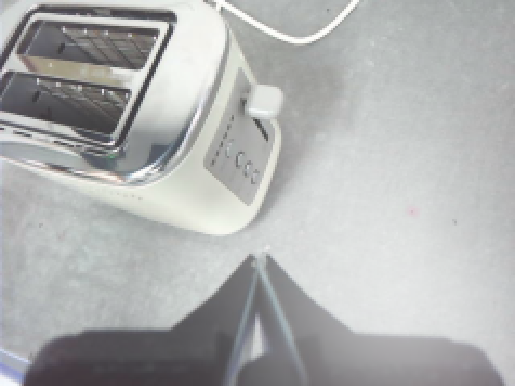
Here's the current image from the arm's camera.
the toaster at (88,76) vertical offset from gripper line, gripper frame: Up 2 inches
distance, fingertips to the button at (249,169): 8 inches
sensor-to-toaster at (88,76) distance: 11 inches
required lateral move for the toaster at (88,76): Left
